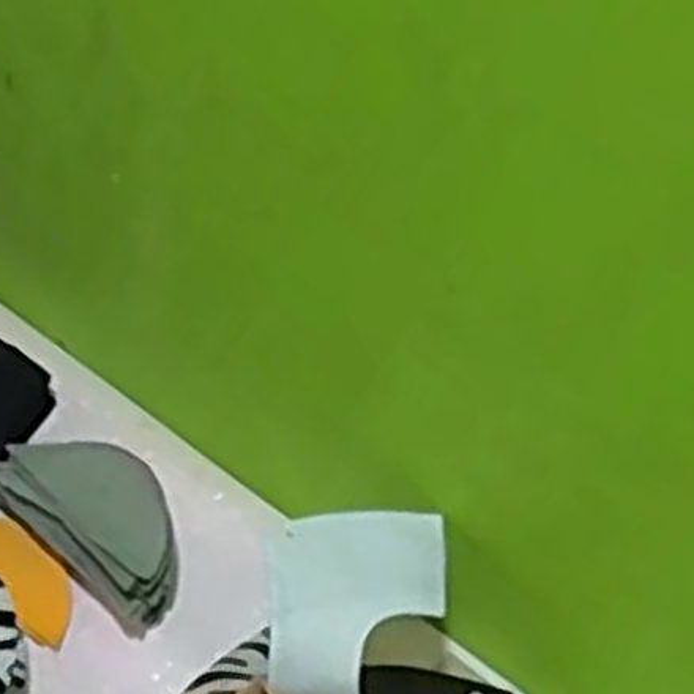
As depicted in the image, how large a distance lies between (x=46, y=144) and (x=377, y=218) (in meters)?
0.227

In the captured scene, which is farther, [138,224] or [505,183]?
[138,224]

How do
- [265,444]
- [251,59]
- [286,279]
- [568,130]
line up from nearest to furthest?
1. [568,130]
2. [251,59]
3. [286,279]
4. [265,444]

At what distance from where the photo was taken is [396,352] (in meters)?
0.619

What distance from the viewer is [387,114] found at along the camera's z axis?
552 millimetres

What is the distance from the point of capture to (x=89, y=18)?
2.085ft

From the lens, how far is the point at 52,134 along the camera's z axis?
0.700m

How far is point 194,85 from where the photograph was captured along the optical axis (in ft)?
1.999

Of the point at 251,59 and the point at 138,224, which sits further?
the point at 138,224

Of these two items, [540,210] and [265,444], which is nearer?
[540,210]

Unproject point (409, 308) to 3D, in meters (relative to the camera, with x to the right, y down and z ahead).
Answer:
(0.028, -0.017, 0.598)

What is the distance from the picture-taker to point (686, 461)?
1.763 ft

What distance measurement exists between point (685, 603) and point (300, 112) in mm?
277

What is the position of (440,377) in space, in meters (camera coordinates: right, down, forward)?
(0.044, 0.015, 0.606)

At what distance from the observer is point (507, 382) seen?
1.918 ft

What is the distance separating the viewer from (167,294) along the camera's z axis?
702mm

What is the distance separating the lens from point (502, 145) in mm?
530

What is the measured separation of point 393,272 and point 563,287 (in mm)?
86

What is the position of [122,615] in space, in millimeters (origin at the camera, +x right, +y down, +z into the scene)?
(-115, 137, 627)

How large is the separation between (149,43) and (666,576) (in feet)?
1.134

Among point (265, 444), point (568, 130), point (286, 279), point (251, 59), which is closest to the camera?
point (568, 130)

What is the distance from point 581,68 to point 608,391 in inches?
5.32

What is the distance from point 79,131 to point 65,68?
34mm
